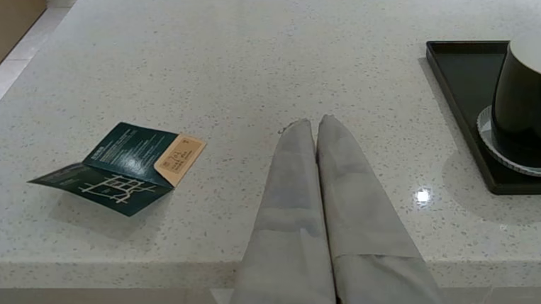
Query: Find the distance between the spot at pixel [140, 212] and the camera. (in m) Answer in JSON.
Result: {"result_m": 0.382}
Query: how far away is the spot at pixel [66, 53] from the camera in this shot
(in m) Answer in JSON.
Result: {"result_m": 0.578}
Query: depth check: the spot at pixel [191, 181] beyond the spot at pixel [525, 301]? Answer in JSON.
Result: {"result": false}
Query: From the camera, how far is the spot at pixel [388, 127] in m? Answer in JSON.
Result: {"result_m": 0.463}
